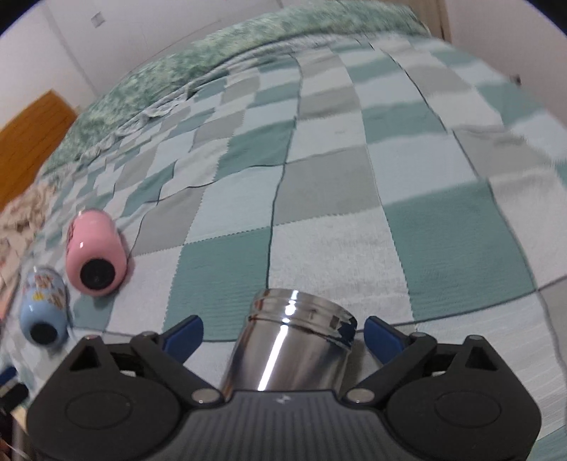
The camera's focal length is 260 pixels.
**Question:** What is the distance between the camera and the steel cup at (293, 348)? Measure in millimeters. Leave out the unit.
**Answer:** 106

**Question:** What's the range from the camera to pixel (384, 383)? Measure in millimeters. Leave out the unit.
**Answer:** 62

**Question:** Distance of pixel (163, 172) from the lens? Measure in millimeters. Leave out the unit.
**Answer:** 398

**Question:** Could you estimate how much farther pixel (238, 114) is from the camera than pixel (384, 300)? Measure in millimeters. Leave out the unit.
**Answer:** 270

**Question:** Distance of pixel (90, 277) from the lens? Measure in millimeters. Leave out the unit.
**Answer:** 243

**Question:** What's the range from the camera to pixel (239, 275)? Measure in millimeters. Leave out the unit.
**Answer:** 219

